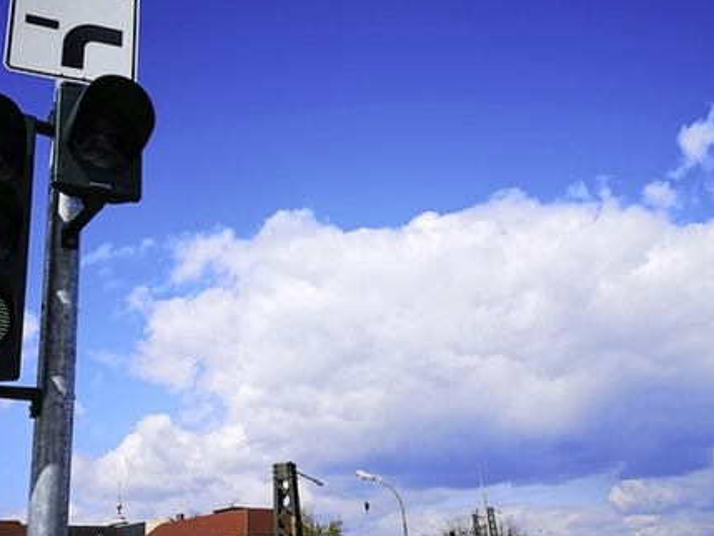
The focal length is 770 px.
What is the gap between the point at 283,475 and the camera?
21.6 metres

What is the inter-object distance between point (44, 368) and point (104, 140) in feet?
2.63

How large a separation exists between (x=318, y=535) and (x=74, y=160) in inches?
1946

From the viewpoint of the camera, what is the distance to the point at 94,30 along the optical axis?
3.10 meters

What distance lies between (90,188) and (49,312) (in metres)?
0.45

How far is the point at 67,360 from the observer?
8.23ft

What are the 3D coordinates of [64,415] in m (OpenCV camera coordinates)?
(-0.95, 0.48, 2.43)

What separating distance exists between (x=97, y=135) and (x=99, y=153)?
0.22ft

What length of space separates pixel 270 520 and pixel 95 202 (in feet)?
193

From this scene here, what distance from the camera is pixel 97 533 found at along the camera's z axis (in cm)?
7073

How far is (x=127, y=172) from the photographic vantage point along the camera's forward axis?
8.55 feet

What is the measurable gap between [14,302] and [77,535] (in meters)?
75.1

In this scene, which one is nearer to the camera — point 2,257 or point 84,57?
point 2,257

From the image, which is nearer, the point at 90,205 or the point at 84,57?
the point at 90,205

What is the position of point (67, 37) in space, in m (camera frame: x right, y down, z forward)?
(-1.18, -0.94, 3.05)

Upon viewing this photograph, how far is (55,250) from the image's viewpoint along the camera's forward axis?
2.67 meters

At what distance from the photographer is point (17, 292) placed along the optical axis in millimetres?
2384

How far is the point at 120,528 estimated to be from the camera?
71745 mm

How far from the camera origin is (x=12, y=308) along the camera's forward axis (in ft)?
7.75

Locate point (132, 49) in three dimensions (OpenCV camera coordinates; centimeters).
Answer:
(-95, -93, 319)
